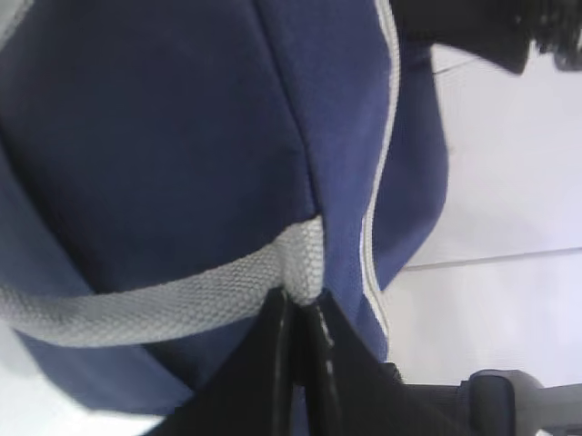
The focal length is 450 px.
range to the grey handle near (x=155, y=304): 4.5 in
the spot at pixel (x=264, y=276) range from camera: 4.4 in
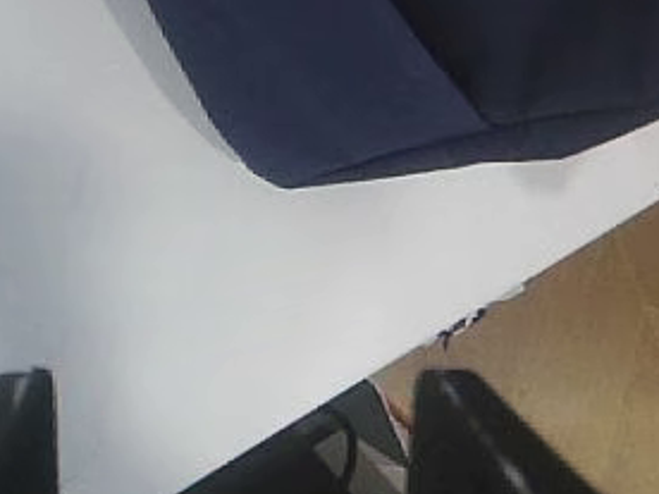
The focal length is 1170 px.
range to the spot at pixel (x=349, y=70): 11.7 in
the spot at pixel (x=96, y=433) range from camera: 14.7 in
